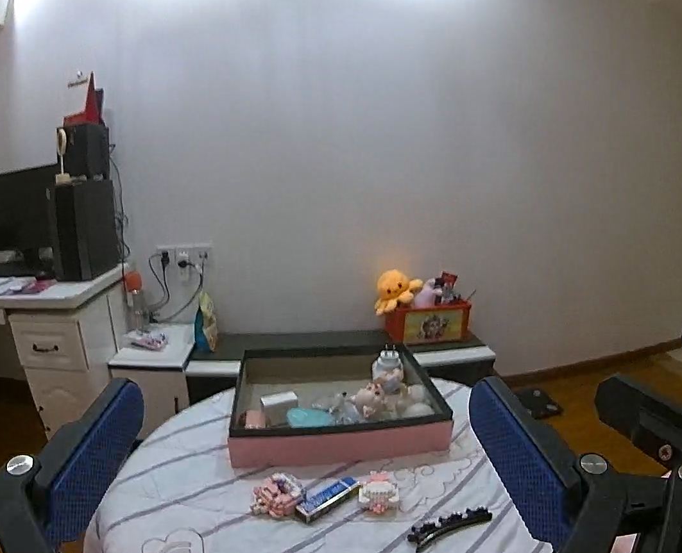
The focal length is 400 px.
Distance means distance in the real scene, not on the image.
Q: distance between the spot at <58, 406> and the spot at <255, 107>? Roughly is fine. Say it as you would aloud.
One hundred thirty-five centimetres
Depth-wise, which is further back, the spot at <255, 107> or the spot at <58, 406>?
The spot at <255, 107>
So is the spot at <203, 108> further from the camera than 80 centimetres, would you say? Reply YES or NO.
YES
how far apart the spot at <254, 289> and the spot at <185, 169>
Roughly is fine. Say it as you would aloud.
Fifty-six centimetres
